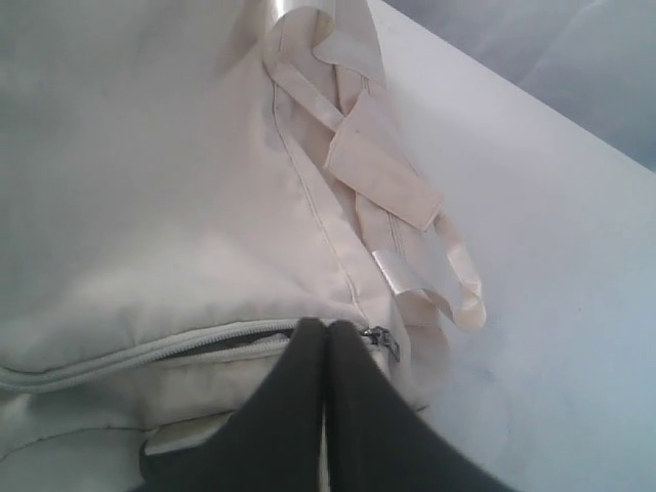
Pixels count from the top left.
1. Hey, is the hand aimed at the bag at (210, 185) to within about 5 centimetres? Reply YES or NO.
NO
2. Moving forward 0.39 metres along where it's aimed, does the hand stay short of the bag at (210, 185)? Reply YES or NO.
NO
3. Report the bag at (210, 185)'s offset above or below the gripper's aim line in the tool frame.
down: 2.4 centimetres
